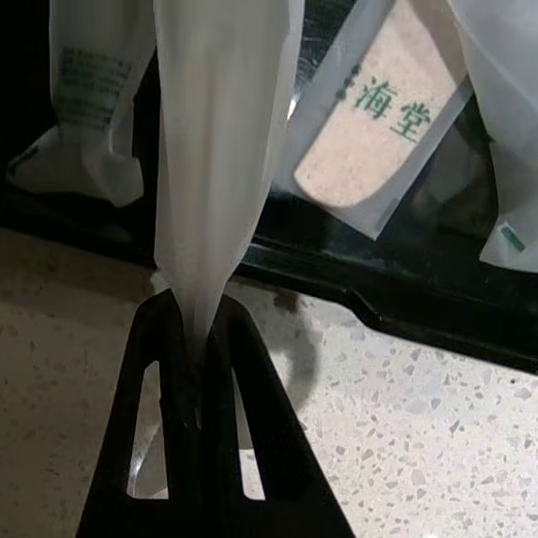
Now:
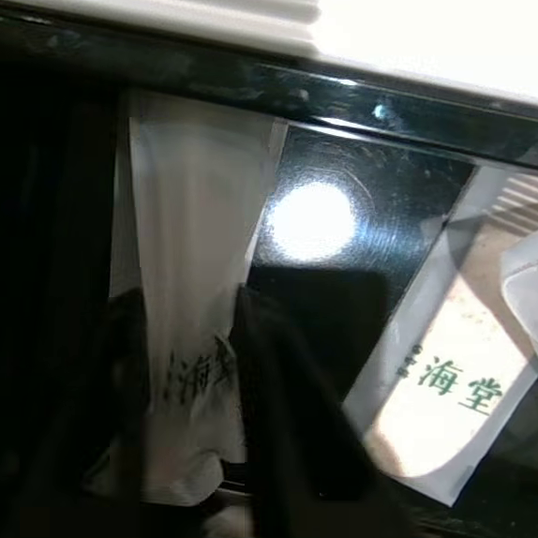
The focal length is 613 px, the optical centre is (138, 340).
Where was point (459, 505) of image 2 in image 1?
[383, 240]
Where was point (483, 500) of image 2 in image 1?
[404, 238]
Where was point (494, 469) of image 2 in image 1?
[417, 206]
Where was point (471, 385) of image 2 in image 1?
[403, 110]
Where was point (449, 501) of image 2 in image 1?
[374, 235]
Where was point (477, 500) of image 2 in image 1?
[399, 237]
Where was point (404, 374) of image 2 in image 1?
[342, 96]
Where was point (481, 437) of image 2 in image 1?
[408, 166]
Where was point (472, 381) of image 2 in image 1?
[405, 105]
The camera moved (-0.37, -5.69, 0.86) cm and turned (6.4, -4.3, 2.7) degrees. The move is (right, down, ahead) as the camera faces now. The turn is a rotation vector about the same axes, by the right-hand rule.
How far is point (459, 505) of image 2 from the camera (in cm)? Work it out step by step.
Match in image 1: (383, 240)
Lens distortion: small
With the camera's turn undone = (383, 240) rotated by (-6.4, 4.3, -2.7) degrees = (431, 294)
Parallax in y = 294 − 505 = -211 px
Pixels from centre = 294 − 340 = -46 px
Depth = (focal length × move down − pixels from centre × move ahead) ÷ parallax = (613 × (-5.69) − (-46) × 0.86) ÷ (-211) = (-3487.97 − (-39.56)) ÷ (-211) = -3448.41 ÷ (-211) = 16.3 cm
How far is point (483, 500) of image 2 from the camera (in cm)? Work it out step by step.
Match in image 1: (404, 238)
Lens distortion: small
With the camera's turn undone = (404, 238) rotated by (-6.4, 4.3, -2.7) degrees = (453, 291)
Parallax in y = 291 − 500 = -209 px
Pixels from centre = 291 − 340 = -49 px
Depth = (focal length × move down − pixels from centre × move ahead) ÷ parallax = (613 × (-5.69) − (-49) × 0.86) ÷ (-209) = (-3487.97 − (-42.14)) ÷ (-209) = -3445.83 ÷ (-209) = 16.5 cm
